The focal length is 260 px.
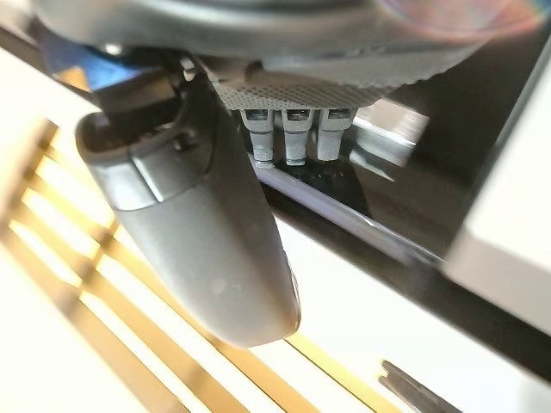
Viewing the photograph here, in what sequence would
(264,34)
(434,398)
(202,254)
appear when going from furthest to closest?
(434,398) → (202,254) → (264,34)

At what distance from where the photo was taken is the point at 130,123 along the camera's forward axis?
0.058 m

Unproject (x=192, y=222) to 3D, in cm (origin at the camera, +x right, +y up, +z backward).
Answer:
(-2.1, -0.2, -6.8)

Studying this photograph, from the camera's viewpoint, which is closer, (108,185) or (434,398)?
(108,185)

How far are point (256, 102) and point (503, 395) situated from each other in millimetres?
206

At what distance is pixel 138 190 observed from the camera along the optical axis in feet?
0.201

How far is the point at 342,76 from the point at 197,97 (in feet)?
0.115

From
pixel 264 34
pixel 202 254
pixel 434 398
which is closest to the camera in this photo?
pixel 264 34

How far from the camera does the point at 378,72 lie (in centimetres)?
6.1

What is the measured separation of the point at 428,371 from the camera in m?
0.153

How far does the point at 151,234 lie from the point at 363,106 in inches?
3.11

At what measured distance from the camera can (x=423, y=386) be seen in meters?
0.154

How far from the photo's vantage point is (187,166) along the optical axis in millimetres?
61

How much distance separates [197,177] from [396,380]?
0.556 ft

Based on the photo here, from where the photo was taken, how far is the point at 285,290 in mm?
99

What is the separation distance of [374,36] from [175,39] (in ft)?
0.126

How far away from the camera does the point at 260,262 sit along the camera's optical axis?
84 millimetres

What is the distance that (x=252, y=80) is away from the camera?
0.214ft

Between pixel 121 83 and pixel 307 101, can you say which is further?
pixel 307 101

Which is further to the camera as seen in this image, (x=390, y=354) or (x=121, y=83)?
(x=390, y=354)

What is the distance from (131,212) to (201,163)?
0.022m

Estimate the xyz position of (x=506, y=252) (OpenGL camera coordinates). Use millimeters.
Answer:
(117, -19, -132)

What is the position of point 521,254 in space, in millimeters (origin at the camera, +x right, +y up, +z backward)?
(122, -19, -129)
